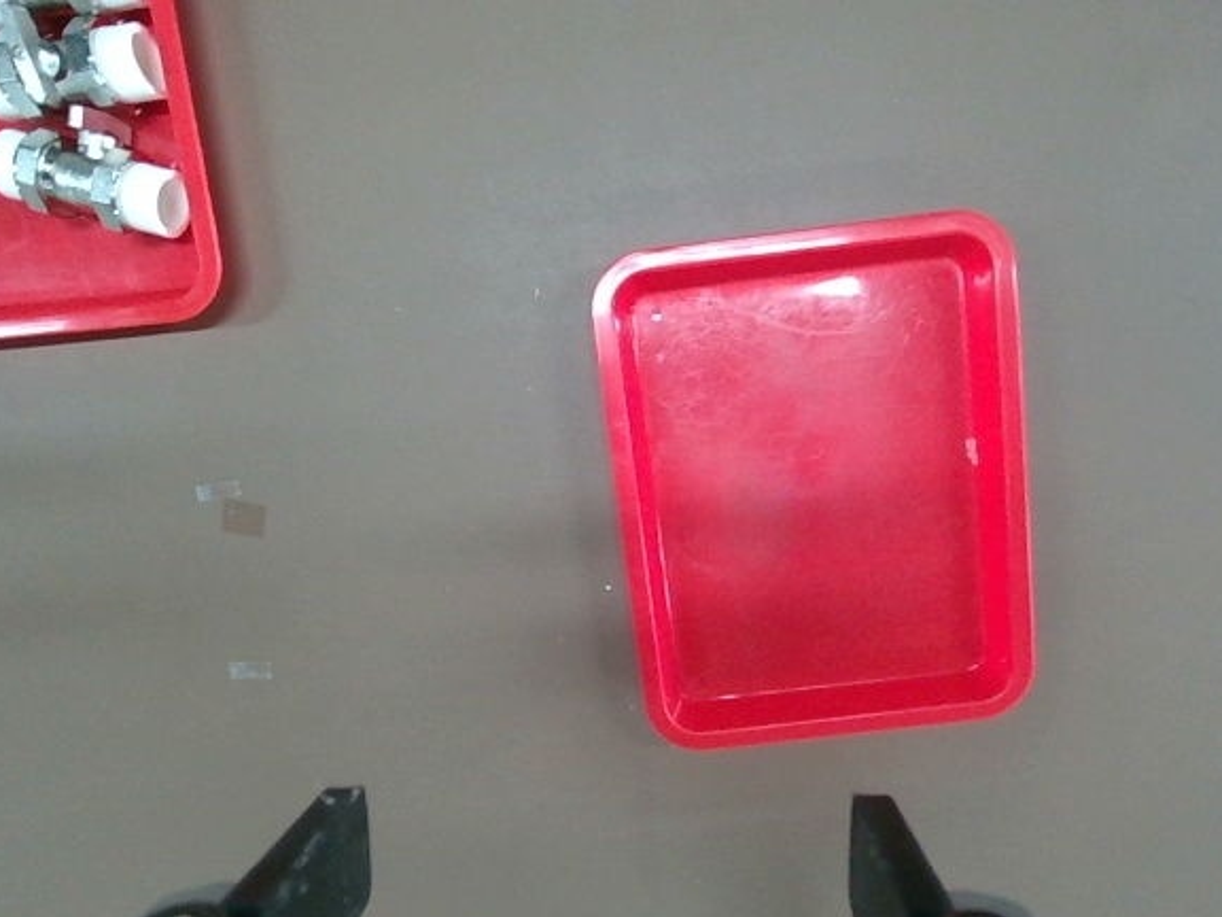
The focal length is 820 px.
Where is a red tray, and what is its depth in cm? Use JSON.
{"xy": [815, 404], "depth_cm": 54.7}
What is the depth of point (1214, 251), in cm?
52.6
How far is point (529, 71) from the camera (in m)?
0.514
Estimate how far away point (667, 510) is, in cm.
56.2
